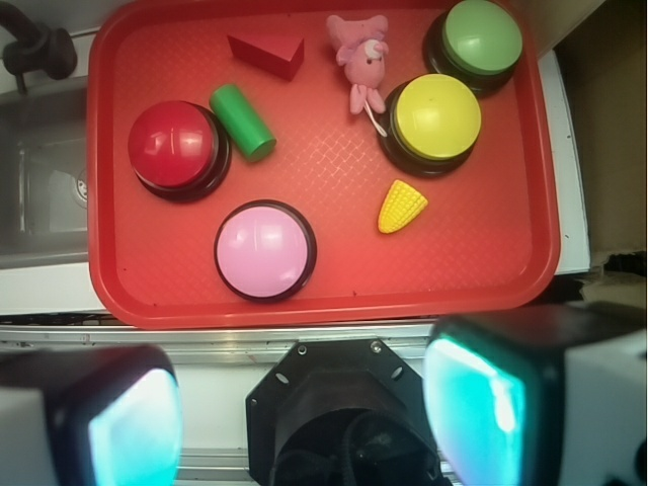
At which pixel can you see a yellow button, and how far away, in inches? (434, 118), 10.2 inches
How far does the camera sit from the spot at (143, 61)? 11.7 inches.
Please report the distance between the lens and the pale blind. Not in this picture.
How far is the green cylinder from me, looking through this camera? 10.5 inches.
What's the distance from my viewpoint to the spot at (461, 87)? 10.3 inches.
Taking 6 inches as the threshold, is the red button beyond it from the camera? Yes.
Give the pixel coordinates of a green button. (480, 41)
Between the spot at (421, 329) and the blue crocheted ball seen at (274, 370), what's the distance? Not in the image.
